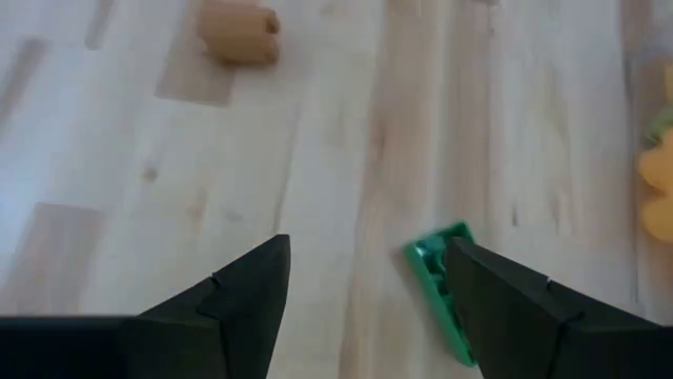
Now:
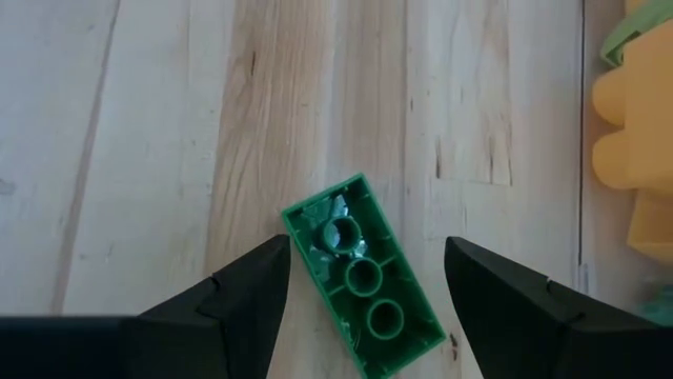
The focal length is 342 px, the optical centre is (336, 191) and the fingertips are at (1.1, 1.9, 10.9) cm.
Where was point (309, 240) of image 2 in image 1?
[424, 265]
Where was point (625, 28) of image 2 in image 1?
[664, 116]
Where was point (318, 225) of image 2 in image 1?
[430, 255]
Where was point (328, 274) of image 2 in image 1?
[436, 287]
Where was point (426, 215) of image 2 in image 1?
[505, 252]
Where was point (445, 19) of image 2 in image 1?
[516, 108]
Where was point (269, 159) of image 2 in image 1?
[393, 210]
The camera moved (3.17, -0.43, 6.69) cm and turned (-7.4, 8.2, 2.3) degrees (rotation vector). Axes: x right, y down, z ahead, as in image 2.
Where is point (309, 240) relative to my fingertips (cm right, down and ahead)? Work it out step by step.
Match in image 1: (424, 265)
Lens distortion: small
Without the rotation = (424, 265) rotated by (7.4, -8.2, -2.3) degrees = (374, 216)
Shift in x = 374 - 309 = 65 px
Pixels from centre = 374 - 336 = 38 px
Depth = (focal length * move right - pixels from centre * move ahead) / shift = (342 * 3.17 - 38 * 6.69) / 65 = (1084.14 - 254.22) / 65 = 829.92 / 65 = 12.8 cm
Right of the camera = (x - centre x) * depth / focal length = (309 - 336) * 12.8 / 342 = -1.0 cm
Down from the camera = (y - centre y) * depth / focal length = (240 - 191) * 12.8 / 342 = 1.8 cm
Offset = (right, down, depth) - fingertips = (-1.0, 1.8, 12.8) - (1.1, 1.9, 10.9) = (-2.1, -0.1, 1.9) cm
If I closed now, would that point be between the fingertips? no
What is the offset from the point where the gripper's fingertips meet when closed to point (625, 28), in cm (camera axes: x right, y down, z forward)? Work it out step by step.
Match in image 1: (664, 116)
Lens distortion: small
Without the rotation = (664, 116) rotated by (7.4, -8.2, -2.3) degrees = (587, 68)
Shift in y = 68 - 28 = 40 px
Pixels from centre = 68 - 191 = -123 px
Depth = (focal length * move down - pixels from centre * move ahead) / shift = (342 * (-0.43) - (-123) * 6.69) / 40 = (-147.06 - (-822.87)) / 40 = 675.81 / 40 = 16.9 cm
Right of the camera = (x - centre x) * depth / focal length = (625 - 336) * 16.9 / 342 = 14.3 cm
Down from the camera = (y - centre y) * depth / focal length = (28 - 191) * 16.9 / 342 = -8.1 cm
Offset = (right, down, depth) - fingertips = (14.3, -8.1, 16.9) - (1.1, 1.9, 10.9) = (13.2, -10.0, 6.0) cm
If I closed now, would that point be between the fingertips? no
